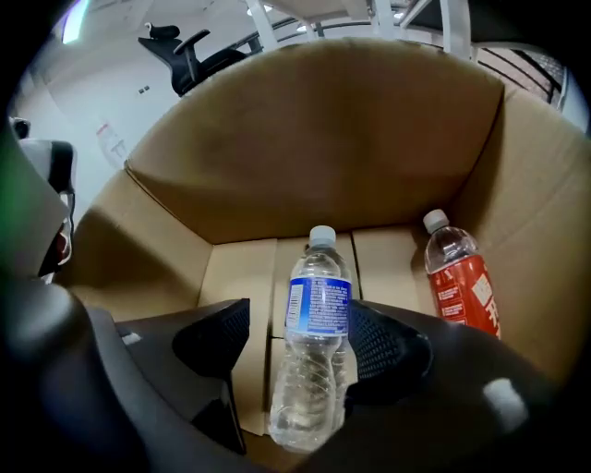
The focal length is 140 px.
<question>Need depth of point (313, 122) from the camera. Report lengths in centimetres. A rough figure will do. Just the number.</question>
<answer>8</answer>
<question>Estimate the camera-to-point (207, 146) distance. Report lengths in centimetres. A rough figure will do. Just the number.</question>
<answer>9</answer>
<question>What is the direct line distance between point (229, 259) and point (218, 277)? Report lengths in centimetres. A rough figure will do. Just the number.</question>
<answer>4</answer>
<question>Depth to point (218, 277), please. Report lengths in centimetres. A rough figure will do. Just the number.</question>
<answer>21</answer>
